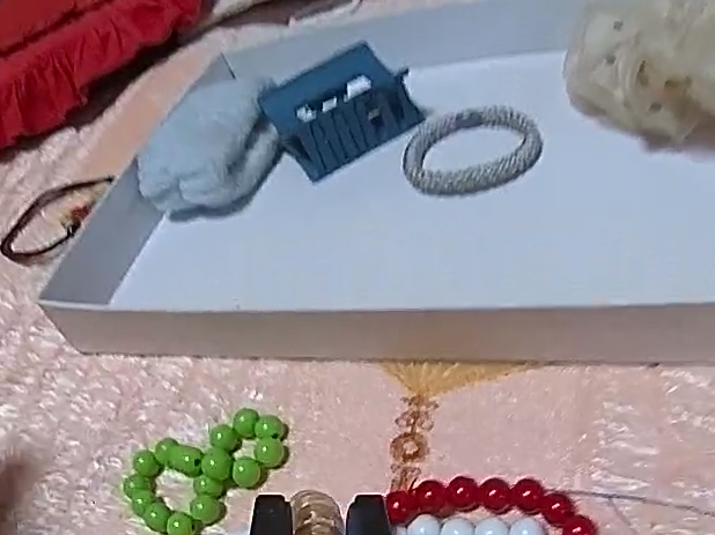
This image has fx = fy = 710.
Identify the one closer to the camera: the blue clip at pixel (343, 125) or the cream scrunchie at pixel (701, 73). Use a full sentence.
Comparing the blue clip at pixel (343, 125) and the cream scrunchie at pixel (701, 73), the smaller distance from the camera belongs to the cream scrunchie.
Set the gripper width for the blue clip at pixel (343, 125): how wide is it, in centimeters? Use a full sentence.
Edge to edge, the blue clip at pixel (343, 125) spans 6.4 centimeters.
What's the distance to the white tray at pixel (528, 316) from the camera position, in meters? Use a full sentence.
The distance between the lens and the white tray at pixel (528, 316) is 0.196 meters.
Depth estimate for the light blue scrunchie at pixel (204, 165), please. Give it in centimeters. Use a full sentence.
The light blue scrunchie at pixel (204, 165) lies at roughly 31.6 centimeters from the camera.
